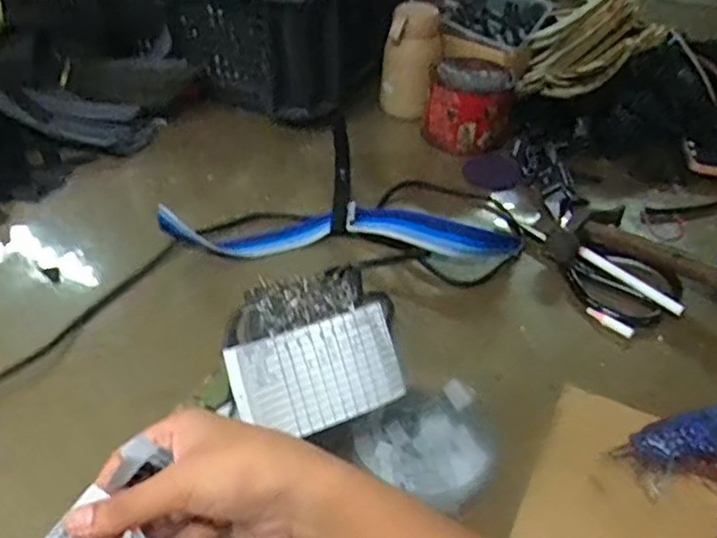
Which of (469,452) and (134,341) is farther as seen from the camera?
(134,341)

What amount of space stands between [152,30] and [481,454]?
2.305 feet

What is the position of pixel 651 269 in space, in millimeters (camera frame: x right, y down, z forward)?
(280, 0, 631)

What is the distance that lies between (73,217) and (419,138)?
1.426 ft

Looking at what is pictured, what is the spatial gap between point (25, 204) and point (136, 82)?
0.995 feet

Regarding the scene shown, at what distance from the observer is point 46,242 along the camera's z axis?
0.633 m

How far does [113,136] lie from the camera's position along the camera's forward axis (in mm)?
772

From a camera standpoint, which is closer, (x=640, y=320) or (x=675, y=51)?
(x=640, y=320)

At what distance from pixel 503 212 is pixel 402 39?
27.3 cm

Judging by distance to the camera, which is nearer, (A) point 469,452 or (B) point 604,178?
(A) point 469,452

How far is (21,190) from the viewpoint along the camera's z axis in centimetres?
70.4

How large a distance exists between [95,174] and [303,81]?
27.5 centimetres

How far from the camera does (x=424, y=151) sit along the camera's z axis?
2.799 ft

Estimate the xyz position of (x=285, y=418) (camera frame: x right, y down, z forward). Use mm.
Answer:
(-43, 87, 383)

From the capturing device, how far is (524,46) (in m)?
0.862

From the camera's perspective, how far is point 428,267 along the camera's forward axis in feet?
2.047

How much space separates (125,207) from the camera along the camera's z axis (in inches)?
26.69

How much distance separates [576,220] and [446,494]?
340 mm

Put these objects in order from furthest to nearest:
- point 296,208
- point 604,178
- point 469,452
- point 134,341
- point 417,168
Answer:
point 417,168 → point 604,178 → point 296,208 → point 134,341 → point 469,452

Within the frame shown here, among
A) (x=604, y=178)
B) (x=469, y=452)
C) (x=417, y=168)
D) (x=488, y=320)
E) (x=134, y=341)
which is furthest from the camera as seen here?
(x=417, y=168)

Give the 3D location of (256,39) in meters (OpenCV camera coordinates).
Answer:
(-0.124, -0.280, 0.802)

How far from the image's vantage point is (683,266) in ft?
1.991

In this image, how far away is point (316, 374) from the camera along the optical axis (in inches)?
15.50
